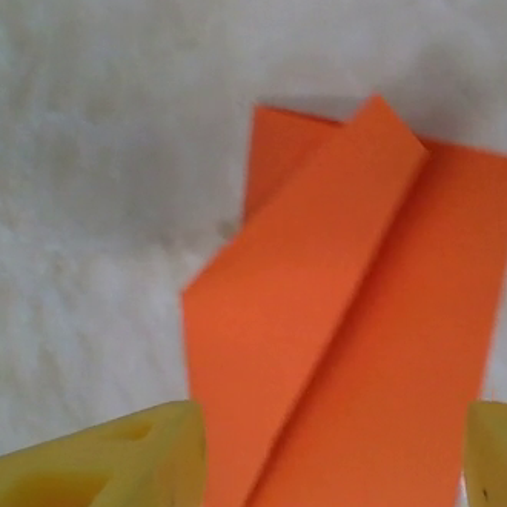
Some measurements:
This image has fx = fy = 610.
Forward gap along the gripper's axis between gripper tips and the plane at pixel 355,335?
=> 7 centimeters in the pointing direction.
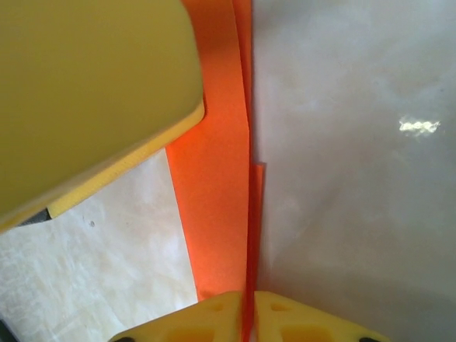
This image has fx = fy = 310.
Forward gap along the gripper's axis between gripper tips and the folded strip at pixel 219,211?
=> 2 centimeters in the pointing direction.
